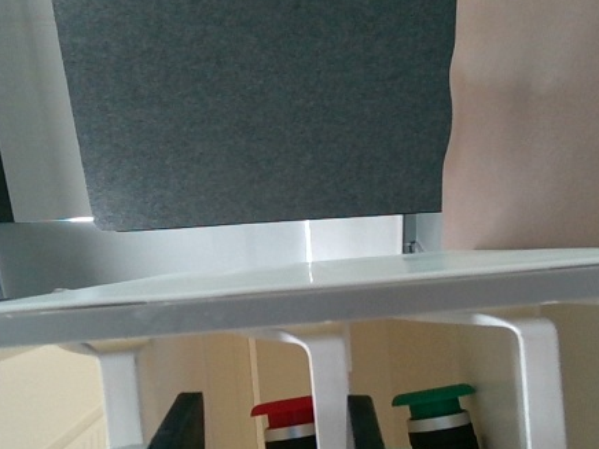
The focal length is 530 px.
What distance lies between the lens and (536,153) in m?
0.367

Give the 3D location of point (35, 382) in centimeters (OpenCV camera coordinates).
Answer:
(-11.2, 6.7, 22.3)

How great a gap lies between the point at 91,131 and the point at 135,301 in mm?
2612

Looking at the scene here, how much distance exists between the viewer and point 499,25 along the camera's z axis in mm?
423

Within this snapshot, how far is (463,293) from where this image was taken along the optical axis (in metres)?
0.161

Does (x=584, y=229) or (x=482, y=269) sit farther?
(x=584, y=229)

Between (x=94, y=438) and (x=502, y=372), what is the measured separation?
208mm

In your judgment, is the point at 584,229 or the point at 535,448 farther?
the point at 584,229

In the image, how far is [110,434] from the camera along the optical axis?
16.6 centimetres

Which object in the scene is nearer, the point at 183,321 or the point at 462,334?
the point at 183,321

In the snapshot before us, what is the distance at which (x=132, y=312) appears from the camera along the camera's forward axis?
0.158 metres

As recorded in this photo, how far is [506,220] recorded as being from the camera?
425 mm

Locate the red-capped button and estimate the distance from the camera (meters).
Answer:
(290, 434), 0.235 meters

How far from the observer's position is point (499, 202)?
17.36 inches

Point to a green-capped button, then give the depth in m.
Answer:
(438, 420), 0.229 m

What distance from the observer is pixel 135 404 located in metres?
0.166

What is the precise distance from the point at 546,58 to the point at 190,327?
0.306 meters

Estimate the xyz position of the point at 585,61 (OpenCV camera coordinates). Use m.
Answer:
(0.162, -0.092, 0.299)

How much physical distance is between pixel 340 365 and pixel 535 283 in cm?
6.5
